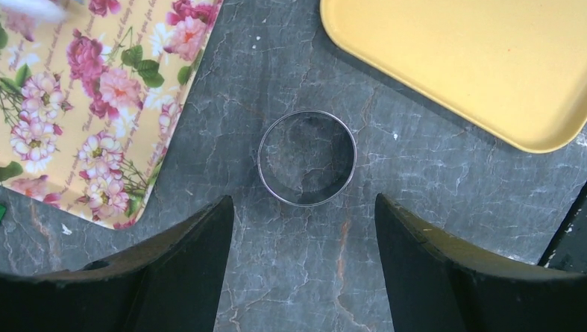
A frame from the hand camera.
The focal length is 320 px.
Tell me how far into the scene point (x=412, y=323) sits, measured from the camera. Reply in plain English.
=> About 3.8 inches from the camera.
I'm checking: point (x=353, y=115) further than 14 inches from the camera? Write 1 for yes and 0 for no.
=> 0
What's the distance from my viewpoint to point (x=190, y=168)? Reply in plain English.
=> Depth: 10.5 inches.
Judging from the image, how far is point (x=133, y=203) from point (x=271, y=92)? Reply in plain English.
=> 5.8 inches or so.
